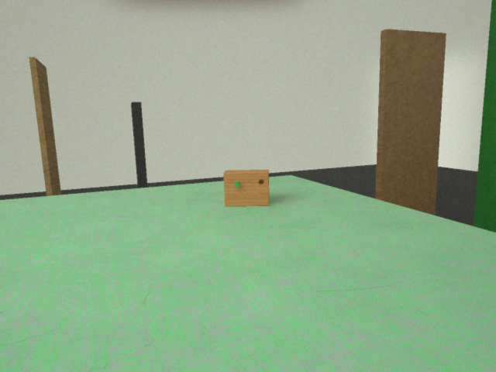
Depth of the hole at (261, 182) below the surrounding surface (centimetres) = 0.6
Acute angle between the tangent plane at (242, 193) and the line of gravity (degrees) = 0
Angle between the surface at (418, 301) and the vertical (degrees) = 90
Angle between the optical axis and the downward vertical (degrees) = 80
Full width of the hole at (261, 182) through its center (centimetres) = 0.8
